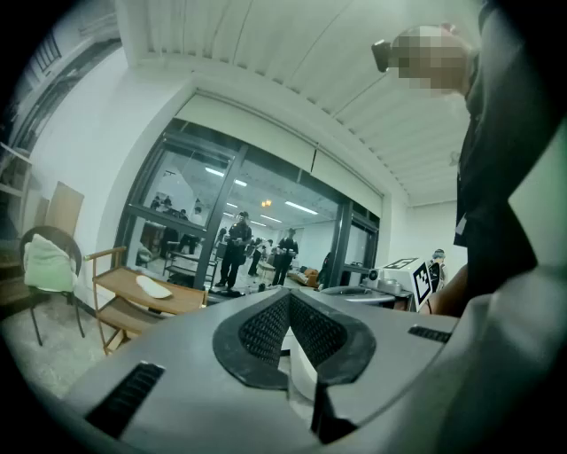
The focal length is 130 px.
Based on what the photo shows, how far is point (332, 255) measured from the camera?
1.934 m

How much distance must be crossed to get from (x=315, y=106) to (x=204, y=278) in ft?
7.688

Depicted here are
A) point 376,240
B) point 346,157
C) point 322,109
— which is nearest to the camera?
point 322,109

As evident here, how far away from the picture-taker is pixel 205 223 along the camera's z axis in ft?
3.848

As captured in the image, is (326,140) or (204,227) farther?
(326,140)

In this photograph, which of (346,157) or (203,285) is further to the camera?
(346,157)

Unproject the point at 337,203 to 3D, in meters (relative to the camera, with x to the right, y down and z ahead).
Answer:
(0.840, -0.354, 2.100)

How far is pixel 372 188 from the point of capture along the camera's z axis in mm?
2187

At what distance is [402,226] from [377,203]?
0.802 meters

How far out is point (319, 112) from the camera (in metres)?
1.413

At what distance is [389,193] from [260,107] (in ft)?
8.595

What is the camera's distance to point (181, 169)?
1213mm

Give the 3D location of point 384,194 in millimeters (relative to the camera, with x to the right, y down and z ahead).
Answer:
(1952, -606, 2284)

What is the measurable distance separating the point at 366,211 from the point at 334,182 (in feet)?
2.875

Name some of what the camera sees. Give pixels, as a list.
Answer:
- ceiling (292,63)

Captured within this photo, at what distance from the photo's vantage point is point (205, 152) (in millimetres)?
1173

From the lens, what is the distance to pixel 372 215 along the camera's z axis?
7.295ft

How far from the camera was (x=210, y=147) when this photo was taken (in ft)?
3.859
